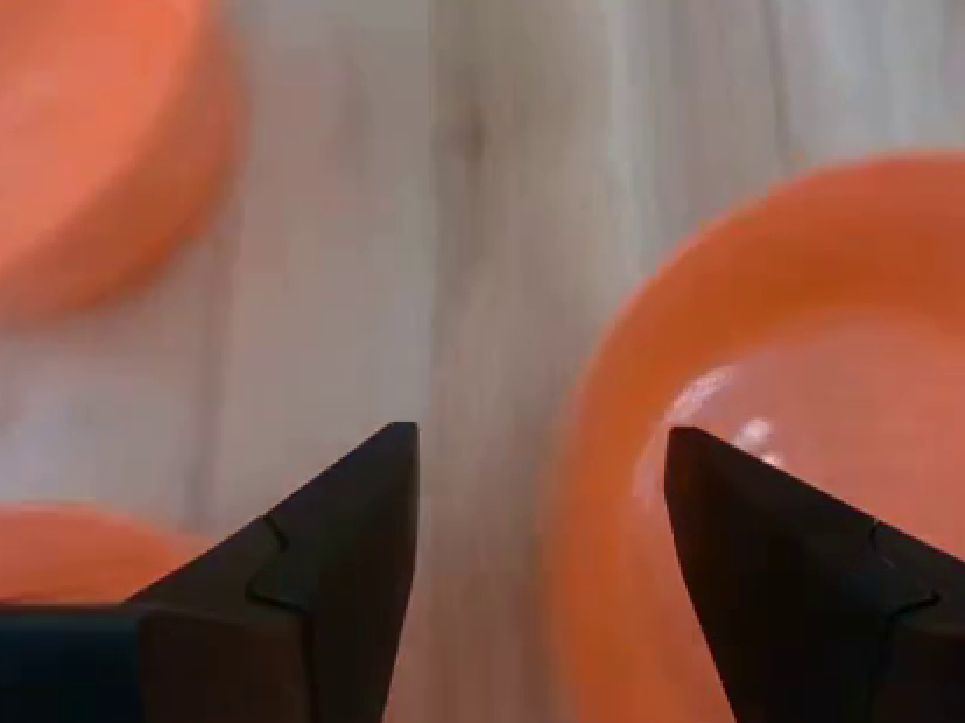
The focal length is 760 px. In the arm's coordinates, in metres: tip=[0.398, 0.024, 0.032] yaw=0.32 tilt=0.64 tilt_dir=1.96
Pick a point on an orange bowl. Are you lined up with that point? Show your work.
Orange bowl: pixel (926, 330)
Going straight down, the gripper lands at: (536, 480)
Error right in the picture ≈ 0.075 m
Error up in the picture ≈ 0.028 m
Picture right, in the arm's axes = (cos(yaw), sin(yaw)) = (cos(0.32), sin(0.32)) = (0.949, 0.315)
Picture up, in the arm's axes = (-sin(yaw), cos(yaw)) = (-0.315, 0.949)
Move = error right · picture right + error up · picture up = 0.075 · (0.949, 0.315) + 0.028 · (-0.315, 0.949) = (0.062, 0.050) m
Target = tip + move = (0.398, 0.024) + (0.062, 0.050) = (0.460, 0.074) m
Length of the move = √(0.062² + 0.050²) = 0.080 m
Lined up (within 0.02 m)? 0.080 ≥ 0.02, so no
